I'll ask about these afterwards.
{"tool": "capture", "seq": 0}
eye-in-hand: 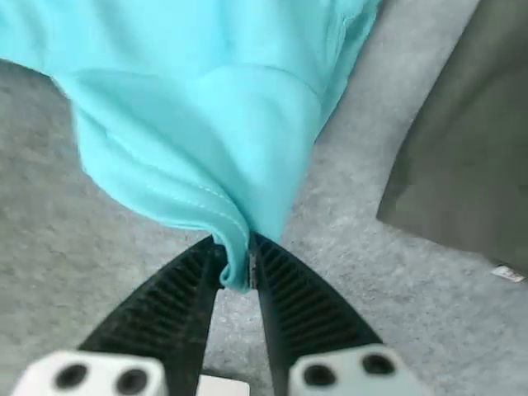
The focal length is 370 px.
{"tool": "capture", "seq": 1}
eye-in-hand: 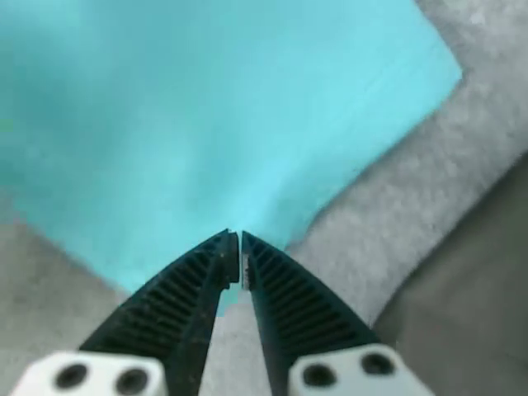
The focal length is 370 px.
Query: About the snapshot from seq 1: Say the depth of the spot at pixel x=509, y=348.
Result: 17.2 cm
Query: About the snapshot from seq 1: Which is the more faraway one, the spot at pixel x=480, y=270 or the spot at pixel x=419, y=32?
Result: The spot at pixel x=480, y=270
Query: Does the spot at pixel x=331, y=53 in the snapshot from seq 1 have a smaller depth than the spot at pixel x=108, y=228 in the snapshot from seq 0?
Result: Yes
